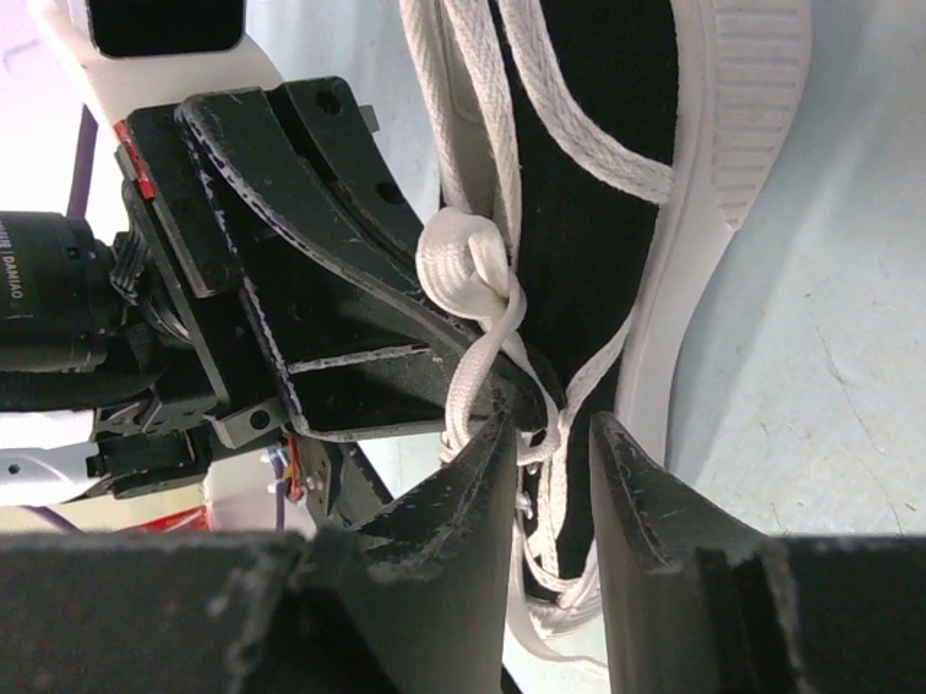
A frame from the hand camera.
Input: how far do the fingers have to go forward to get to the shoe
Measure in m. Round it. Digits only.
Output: 0.03
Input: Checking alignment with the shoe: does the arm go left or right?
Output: right
